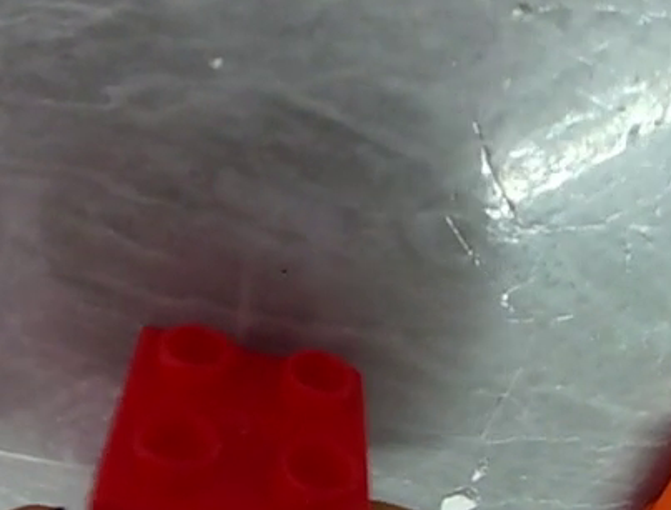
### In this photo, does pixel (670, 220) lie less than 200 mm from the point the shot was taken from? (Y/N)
Y

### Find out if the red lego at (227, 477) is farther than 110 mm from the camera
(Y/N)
N

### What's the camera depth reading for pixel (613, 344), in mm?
100

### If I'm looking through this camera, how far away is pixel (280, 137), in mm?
80

